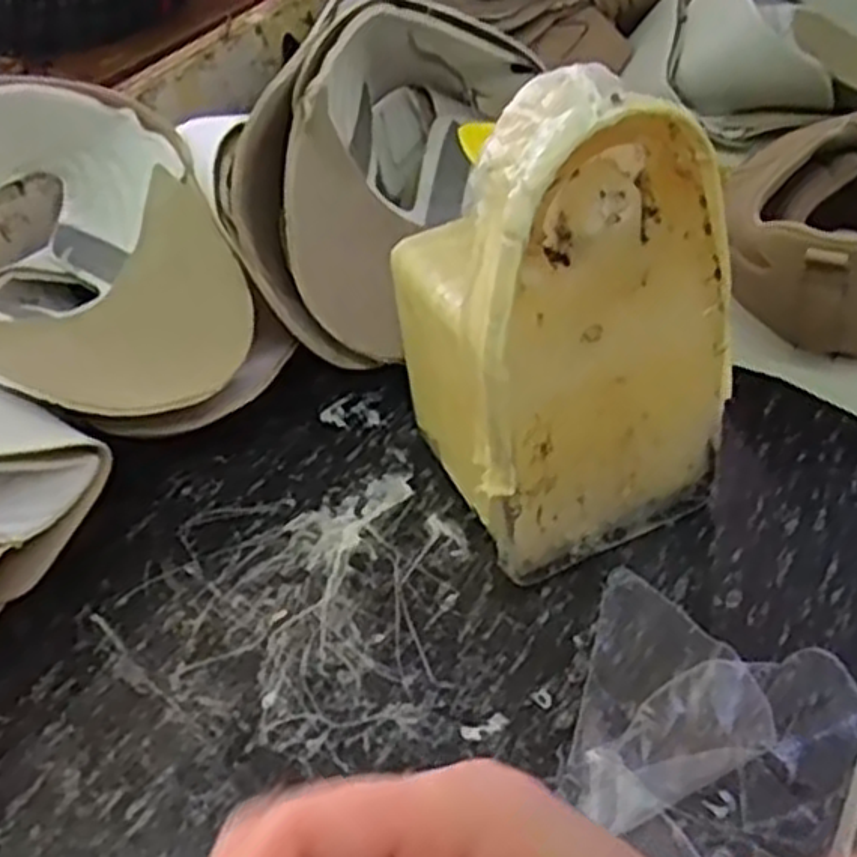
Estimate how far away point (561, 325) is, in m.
0.365
